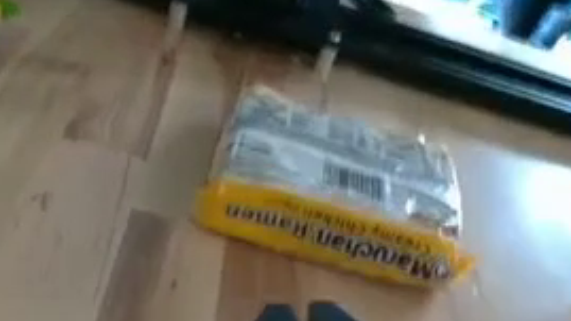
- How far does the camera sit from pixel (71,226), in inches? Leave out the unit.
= 11.1
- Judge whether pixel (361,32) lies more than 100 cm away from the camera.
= No
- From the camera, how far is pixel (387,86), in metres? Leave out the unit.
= 0.509
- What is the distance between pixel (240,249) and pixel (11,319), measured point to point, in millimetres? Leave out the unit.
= 107
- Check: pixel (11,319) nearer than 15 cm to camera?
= No
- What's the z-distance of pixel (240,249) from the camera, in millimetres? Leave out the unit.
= 307
